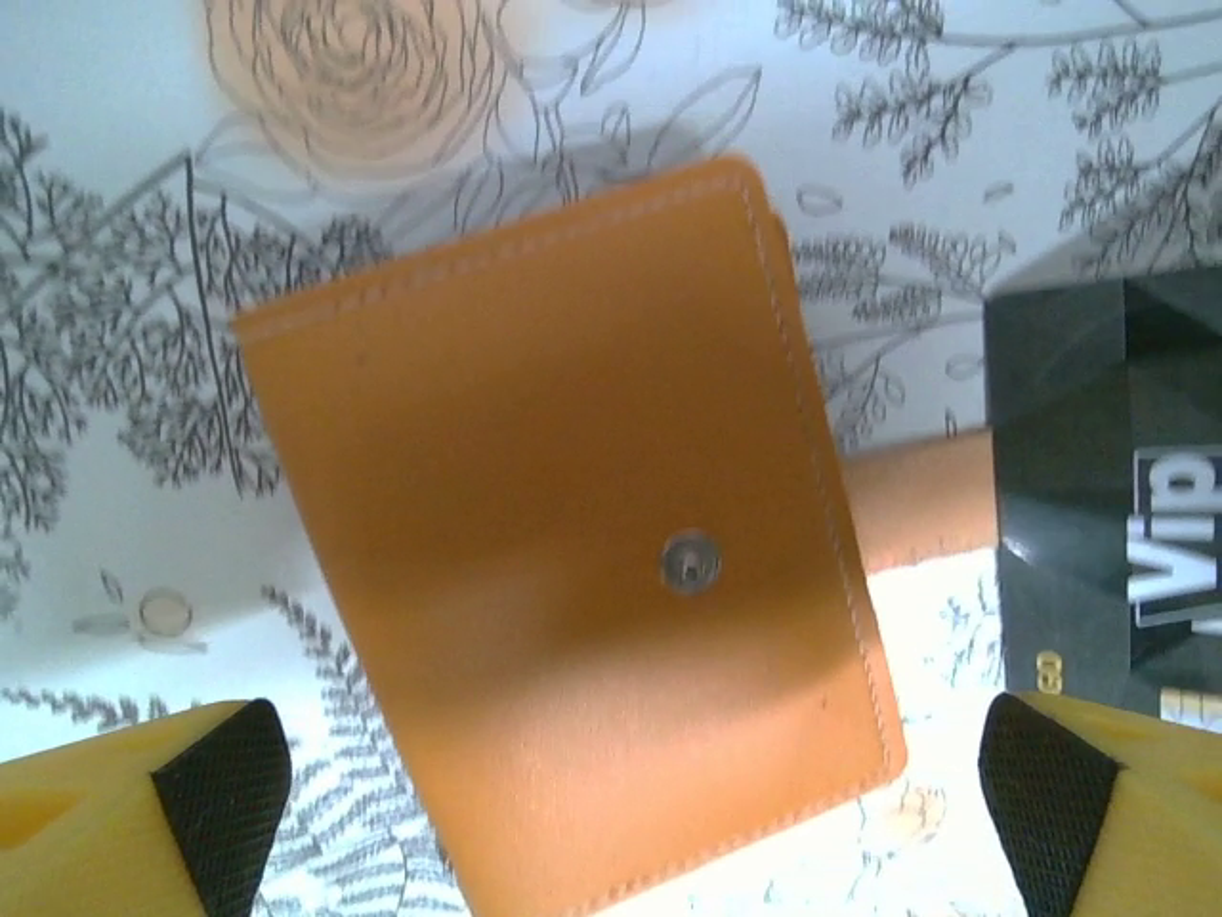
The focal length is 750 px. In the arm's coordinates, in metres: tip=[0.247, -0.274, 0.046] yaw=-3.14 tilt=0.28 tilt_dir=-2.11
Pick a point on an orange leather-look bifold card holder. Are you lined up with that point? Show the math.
Orange leather-look bifold card holder: at (548, 425)
Going straight down, the gripper lands at: (615, 673)
Gap right in the image ≈ -0.008 m
Gap up in the image ≈ 0.037 m
Image right, in the arm's axes = (cos(yaw), sin(yaw)) = (cos(-3.14), sin(-3.14)) = (-1.000, -0.002)
Image up, in the arm's axes = (-sin(yaw), cos(yaw)) = (0.002, -1.000)
Move = gap right × image right + gap up × image up = -0.008 × (-1.000, -0.002) + 0.037 × (0.002, -1.000) = (0.008, -0.037) m
New position = tip + move = (0.247, -0.274) + (0.008, -0.037) = (0.255, -0.311) m
Distance to move = √(0.008² + (-0.037)²) = 0.038 m
Lined up (within 0.02 m)? 0.038 ≥ 0.02, so no
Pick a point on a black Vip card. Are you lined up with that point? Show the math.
Black Vip card: at (1104, 371)
Going straight down, the gripper lands at: (615, 673)
Gap right in the image ≈ 0.080 m
Gap up in the image ≈ 0.041 m
Image right, in the arm's axes = (cos(yaw), sin(yaw)) = (cos(-3.14), sin(-3.14)) = (-1.000, -0.002)
Image up, in the arm's axes = (-sin(yaw), cos(yaw)) = (0.002, -1.000)
Move = gap right × image right + gap up × image up = 0.080 × (-1.000, -0.002) + 0.041 × (0.002, -1.000) = (-0.080, -0.041) m
New position = tip + move = (0.247, -0.274) + (-0.080, -0.041) = (0.167, -0.315) m
Distance to move = √((-0.080)² + (-0.041)²) = 0.090 m
Lined up (within 0.02 m)? 0.090 ≥ 0.02, so no
